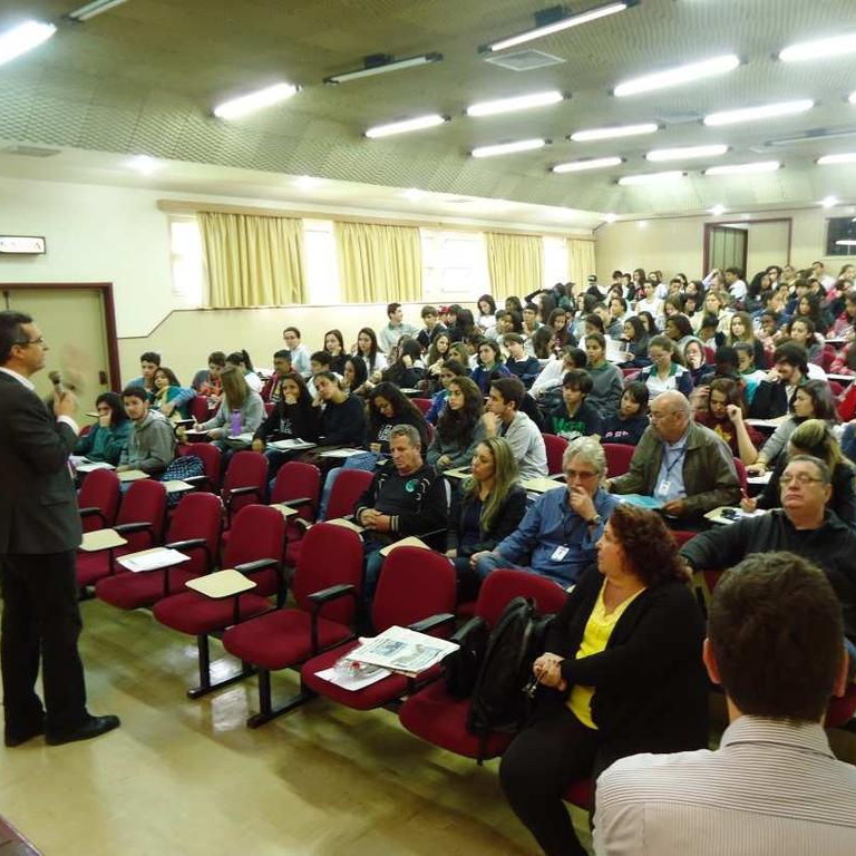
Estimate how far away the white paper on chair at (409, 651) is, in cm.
246.3
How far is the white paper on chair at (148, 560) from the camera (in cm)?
331.4
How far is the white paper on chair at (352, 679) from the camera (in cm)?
258.8
